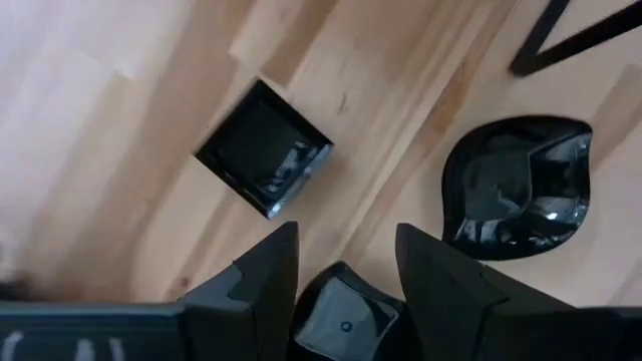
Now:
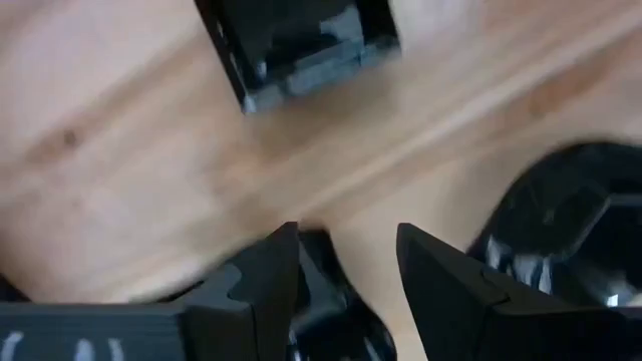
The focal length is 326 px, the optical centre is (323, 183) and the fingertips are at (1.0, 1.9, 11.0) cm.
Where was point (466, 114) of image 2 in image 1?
[399, 153]
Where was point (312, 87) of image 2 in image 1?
[299, 184]
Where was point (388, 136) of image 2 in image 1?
[360, 189]
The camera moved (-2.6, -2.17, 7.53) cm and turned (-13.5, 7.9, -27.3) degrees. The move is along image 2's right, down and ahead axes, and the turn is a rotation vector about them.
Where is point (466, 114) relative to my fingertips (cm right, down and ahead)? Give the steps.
Same point in image 1: (399, 153)
Lens distortion: small
Without the rotation = (399, 153) rotated by (13.5, -7.9, 27.3) degrees = (380, 106)
Disparity in x = 380 - 466 = -86 px
Pixels from centre = 380 - 323 = 57 px
Depth = (focal length * move right - pixels from centre * move ahead) / disparity = (326 * (-2.6) - 57 * 7.53) / (-86) = (-847.6 - 429.21) / (-86) = -1276.81 / (-86) = 14.8 cm
Right of the camera = (x - centre x) * depth / focal length = (466 - 323) * 14.8 / 326 = 6.5 cm
Down from the camera = (y - centre y) * depth / focal length = (114 - 183) * 14.8 / 326 = -3.1 cm
Offset = (right, down, depth) - fingertips = (6.5, -3.1, 14.8) - (1.0, 1.9, 11.0) = (5.5, -5.0, 3.8) cm
Is that point where the fingertips would close? no
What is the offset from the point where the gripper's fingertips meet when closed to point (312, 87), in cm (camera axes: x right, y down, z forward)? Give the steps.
Same point in image 1: (299, 184)
Lens distortion: small
Without the rotation = (299, 184) rotated by (13.5, -7.9, 27.3) degrees = (274, 85)
Disparity in x = 274 - 312 = -38 px
Pixels from centre = 274 - 323 = -49 px
Depth = (focal length * move right - pixels from centre * move ahead) / disparity = (326 * (-2.6) - (-49) * 7.53) / (-38) = (-847.6 - (-368.97)) / (-38) = -478.63 / (-38) = 12.6 cm
Right of the camera = (x - centre x) * depth / focal length = (312 - 323) * 12.6 / 326 = -0.4 cm
Down from the camera = (y - centre y) * depth / focal length = (87 - 183) * 12.6 / 326 = -3.7 cm
Offset = (right, down, depth) - fingertips = (-0.4, -3.7, 12.6) - (1.0, 1.9, 11.0) = (-1.4, -5.6, 1.6) cm
Is that point where the fingertips would close? no
